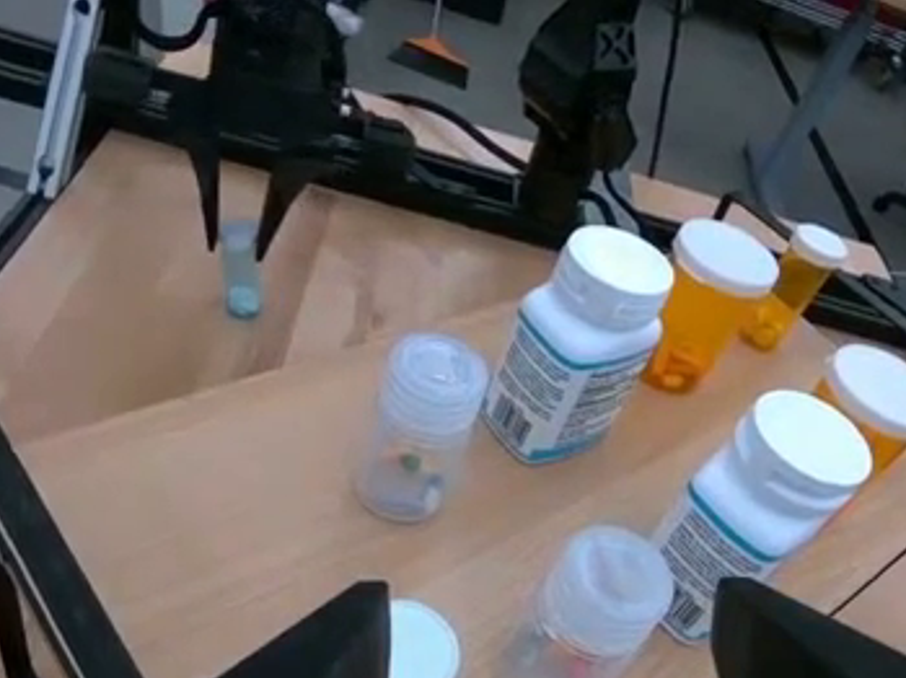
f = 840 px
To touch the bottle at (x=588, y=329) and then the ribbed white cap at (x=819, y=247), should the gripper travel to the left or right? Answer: right
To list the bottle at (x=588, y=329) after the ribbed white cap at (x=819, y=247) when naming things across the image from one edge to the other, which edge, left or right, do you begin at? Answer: right
